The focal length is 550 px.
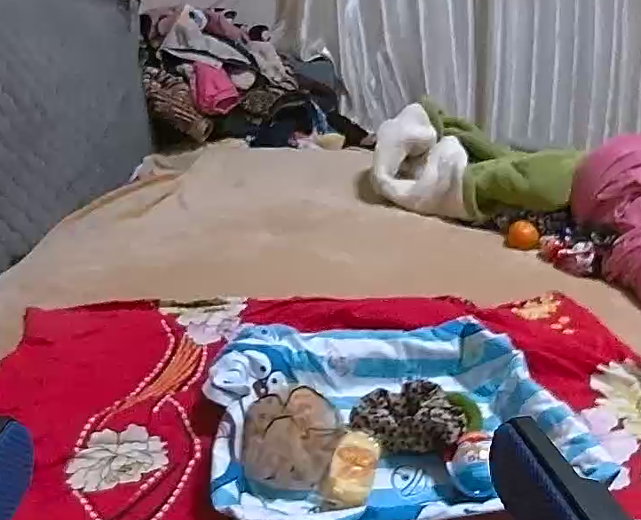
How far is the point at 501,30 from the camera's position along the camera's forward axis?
8.420 feet

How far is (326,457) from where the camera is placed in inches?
17.44

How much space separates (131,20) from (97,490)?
171.4 centimetres

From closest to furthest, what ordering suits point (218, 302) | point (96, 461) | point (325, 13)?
1. point (96, 461)
2. point (218, 302)
3. point (325, 13)

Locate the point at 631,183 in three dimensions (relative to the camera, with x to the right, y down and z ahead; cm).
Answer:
(57.5, -13.9, 88.7)

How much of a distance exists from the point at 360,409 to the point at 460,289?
1.322 feet

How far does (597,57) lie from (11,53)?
9.369 ft

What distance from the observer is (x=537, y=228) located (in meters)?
1.065

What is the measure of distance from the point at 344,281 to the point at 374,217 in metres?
0.339

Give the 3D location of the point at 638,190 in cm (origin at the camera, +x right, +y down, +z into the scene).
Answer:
(58.8, -12.6, 88.3)

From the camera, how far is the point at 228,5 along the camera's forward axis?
100.72 inches

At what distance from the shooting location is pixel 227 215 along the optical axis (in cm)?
114.2

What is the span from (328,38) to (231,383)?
242.0 cm

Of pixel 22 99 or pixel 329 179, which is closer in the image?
pixel 22 99

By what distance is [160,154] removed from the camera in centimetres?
176.7

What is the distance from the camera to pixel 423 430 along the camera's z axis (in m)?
0.468

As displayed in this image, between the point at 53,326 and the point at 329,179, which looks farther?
the point at 329,179

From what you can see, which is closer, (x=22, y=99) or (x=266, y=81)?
(x=22, y=99)

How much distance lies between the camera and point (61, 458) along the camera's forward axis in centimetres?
42.9

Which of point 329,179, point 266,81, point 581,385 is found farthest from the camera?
point 266,81

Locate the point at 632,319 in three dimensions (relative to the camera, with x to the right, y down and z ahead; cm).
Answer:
(49.8, 9.3, 76.8)

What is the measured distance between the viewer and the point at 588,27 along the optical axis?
8.443ft

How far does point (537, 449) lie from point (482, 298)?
2.500 ft
